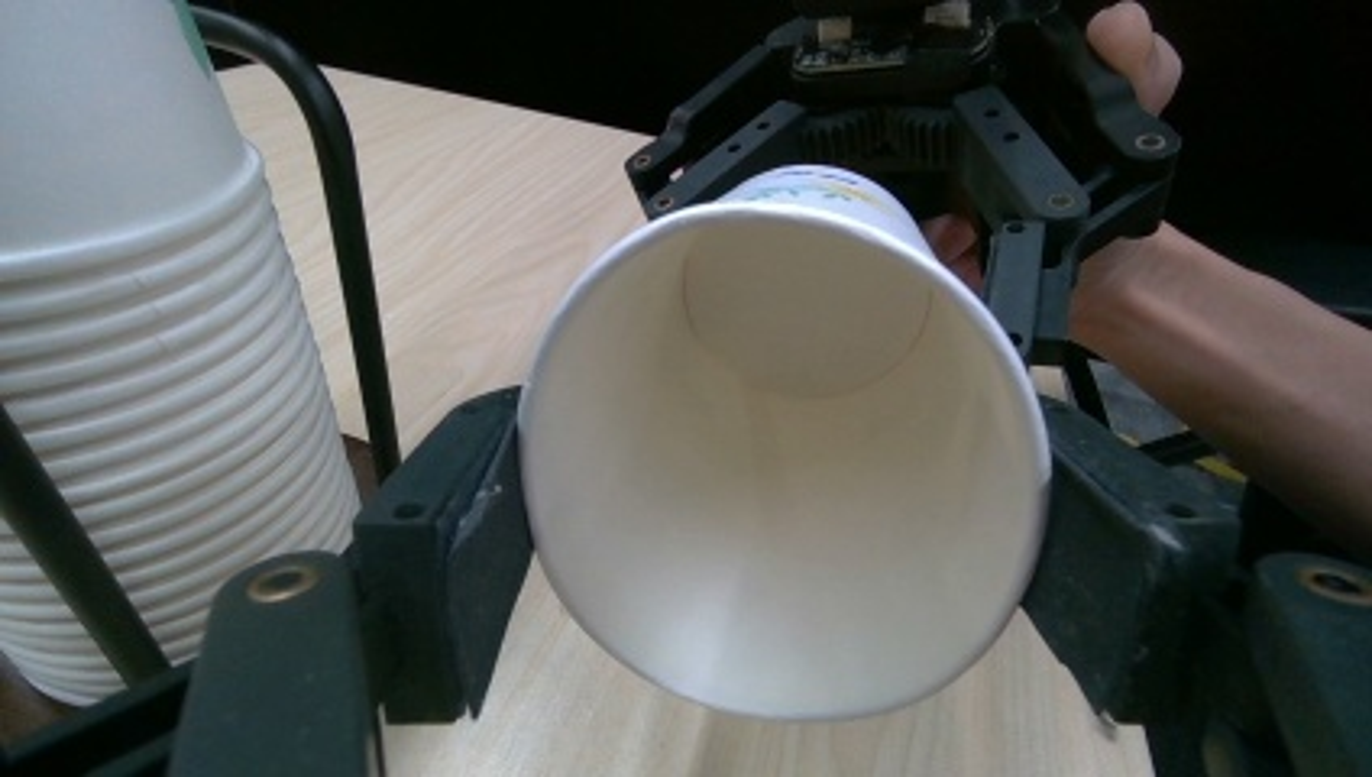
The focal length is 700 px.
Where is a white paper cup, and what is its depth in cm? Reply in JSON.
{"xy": [784, 441], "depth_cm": 13.8}
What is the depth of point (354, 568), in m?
0.07
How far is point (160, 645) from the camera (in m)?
0.13
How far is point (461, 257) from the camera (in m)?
0.34
